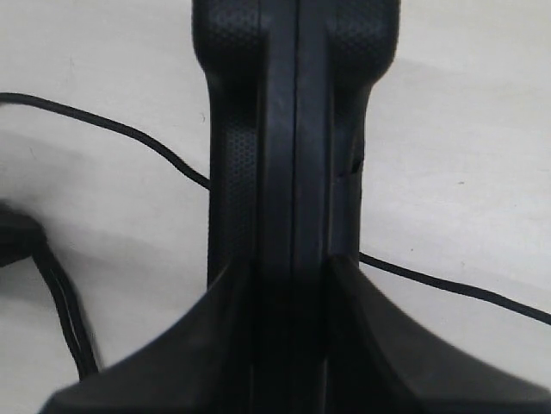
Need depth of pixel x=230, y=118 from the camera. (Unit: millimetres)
Somewhere near 139 mm.
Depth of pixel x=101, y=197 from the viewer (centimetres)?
33.9 cm.
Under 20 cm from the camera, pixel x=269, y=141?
Yes
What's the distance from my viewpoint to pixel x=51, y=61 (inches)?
The depth is 13.5 in.
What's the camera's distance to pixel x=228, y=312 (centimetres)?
8.3 cm or so.
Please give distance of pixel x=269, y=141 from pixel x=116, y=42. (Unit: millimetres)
My estimate is 282 mm.
